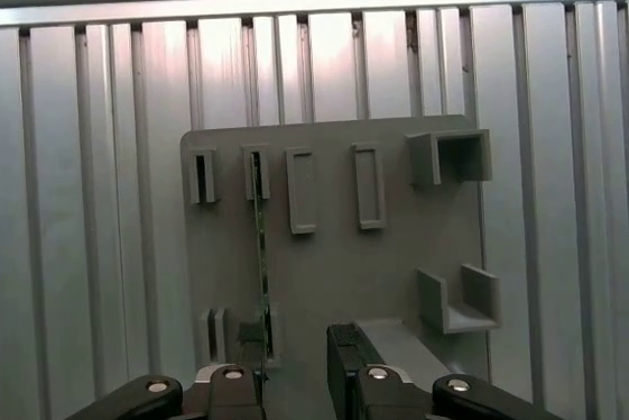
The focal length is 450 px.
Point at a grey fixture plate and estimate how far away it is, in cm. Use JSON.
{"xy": [343, 263], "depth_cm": 31.2}
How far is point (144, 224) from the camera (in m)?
0.32
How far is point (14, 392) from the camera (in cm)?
31.2
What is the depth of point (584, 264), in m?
0.33
